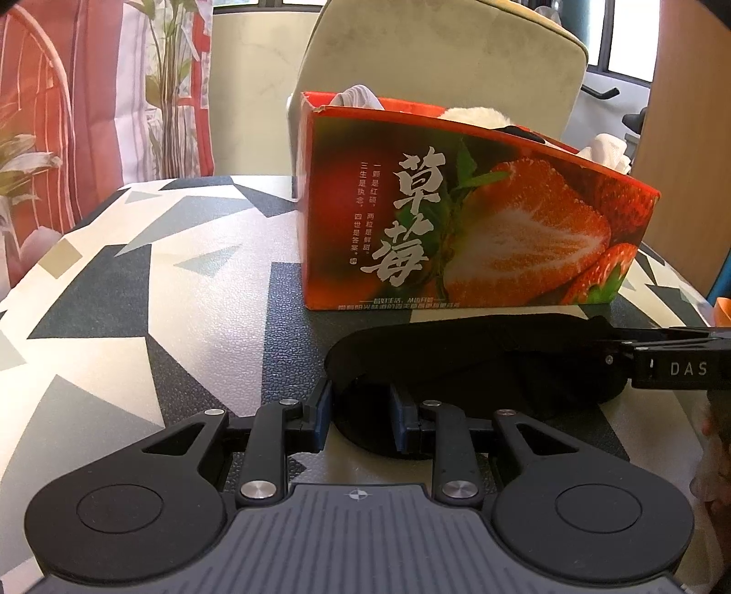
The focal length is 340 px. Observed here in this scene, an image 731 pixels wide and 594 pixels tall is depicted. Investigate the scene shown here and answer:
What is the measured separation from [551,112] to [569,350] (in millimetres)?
450

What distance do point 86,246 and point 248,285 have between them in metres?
0.208

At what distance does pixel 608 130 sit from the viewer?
1.009 metres

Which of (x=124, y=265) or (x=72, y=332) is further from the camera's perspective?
(x=124, y=265)

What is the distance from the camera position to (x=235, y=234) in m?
0.304

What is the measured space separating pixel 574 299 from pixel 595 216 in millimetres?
84

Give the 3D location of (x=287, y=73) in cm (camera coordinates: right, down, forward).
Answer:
(-32.4, -105.2, 125.4)

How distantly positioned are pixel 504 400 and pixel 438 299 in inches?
3.57

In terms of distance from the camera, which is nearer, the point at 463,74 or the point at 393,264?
the point at 393,264

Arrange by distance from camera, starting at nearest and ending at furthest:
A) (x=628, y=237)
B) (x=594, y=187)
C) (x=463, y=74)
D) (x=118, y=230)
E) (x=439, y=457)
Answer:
(x=439, y=457), (x=594, y=187), (x=628, y=237), (x=118, y=230), (x=463, y=74)

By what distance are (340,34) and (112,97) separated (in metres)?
0.334

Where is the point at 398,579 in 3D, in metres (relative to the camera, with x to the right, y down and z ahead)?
(0.006, 0.040, 0.038)

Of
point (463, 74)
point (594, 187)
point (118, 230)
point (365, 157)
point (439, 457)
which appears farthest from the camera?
point (463, 74)

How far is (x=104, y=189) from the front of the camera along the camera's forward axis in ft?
1.225

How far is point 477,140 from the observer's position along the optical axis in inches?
6.60

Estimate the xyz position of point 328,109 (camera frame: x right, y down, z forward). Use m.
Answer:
(-0.015, -0.097, 0.148)

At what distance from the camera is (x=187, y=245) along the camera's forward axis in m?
0.281

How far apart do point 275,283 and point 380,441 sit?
0.149m

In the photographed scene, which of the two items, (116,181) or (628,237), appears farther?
(116,181)

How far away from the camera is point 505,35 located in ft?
1.010

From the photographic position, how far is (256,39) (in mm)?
1117

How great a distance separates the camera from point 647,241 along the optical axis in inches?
20.97

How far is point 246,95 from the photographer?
4.183 feet
